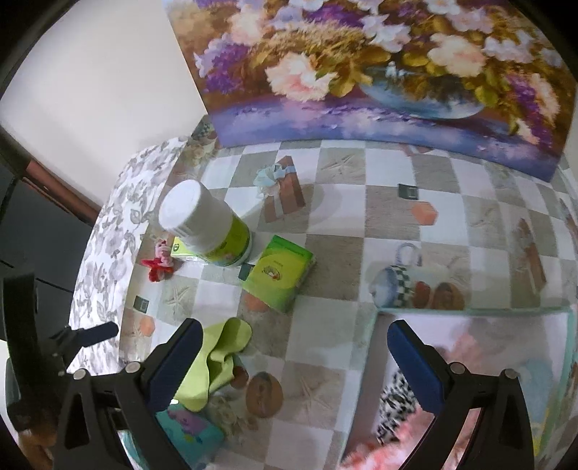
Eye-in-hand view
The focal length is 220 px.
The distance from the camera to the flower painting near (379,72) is 18.0 centimeters.
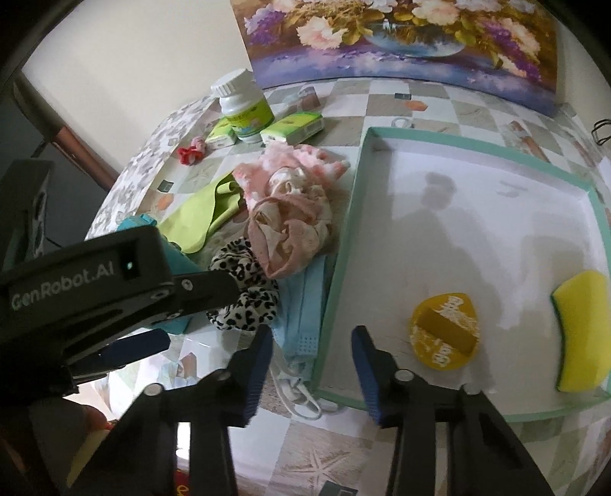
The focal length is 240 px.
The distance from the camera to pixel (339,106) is 27.3 centimeters.
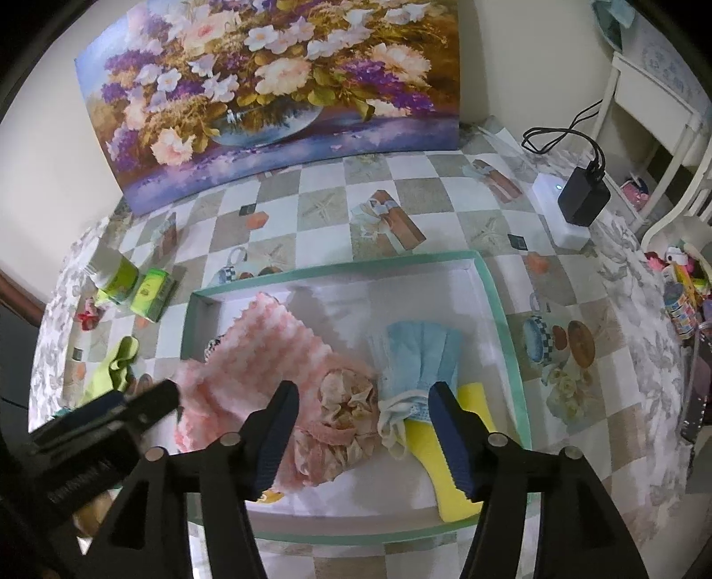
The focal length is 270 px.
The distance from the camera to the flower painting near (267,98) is 27.3 centimeters.
